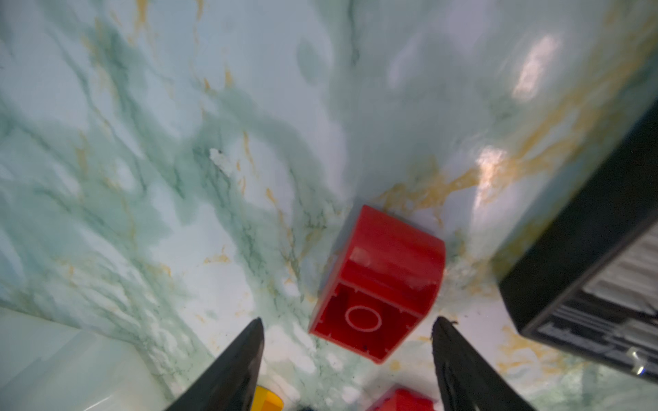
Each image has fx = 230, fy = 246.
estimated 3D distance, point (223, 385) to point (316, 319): 34 mm
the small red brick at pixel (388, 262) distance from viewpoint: 73 mm
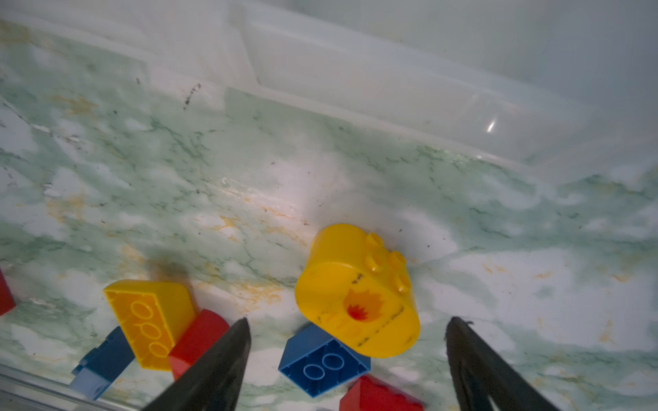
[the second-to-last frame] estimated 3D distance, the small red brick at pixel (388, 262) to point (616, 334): 71 mm
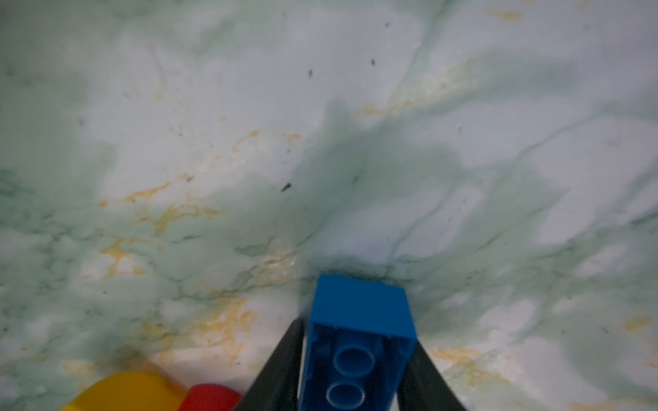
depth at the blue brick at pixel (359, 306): 74 mm
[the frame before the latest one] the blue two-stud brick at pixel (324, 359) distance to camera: 136 mm
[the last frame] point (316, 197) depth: 78 mm
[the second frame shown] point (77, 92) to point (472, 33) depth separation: 24 mm
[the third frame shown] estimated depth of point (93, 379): 113 mm
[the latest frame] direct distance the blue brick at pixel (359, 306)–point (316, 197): 36 mm
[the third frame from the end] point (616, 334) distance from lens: 69 mm
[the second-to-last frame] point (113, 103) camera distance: 112 mm
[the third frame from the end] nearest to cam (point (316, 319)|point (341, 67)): point (341, 67)
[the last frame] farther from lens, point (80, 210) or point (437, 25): point (80, 210)
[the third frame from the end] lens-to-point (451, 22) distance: 57 mm
